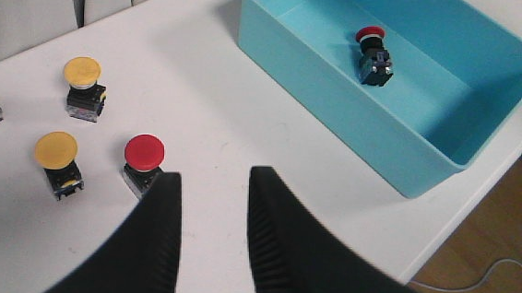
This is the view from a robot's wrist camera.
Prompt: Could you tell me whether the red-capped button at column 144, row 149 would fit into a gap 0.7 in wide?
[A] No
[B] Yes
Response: A

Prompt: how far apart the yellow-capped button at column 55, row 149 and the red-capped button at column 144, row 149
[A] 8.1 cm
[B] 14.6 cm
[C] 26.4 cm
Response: A

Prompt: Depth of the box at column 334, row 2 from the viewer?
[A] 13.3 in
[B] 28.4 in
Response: B

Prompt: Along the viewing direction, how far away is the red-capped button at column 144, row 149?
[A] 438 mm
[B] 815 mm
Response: A

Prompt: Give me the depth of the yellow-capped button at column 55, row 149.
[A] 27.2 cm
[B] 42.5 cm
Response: B

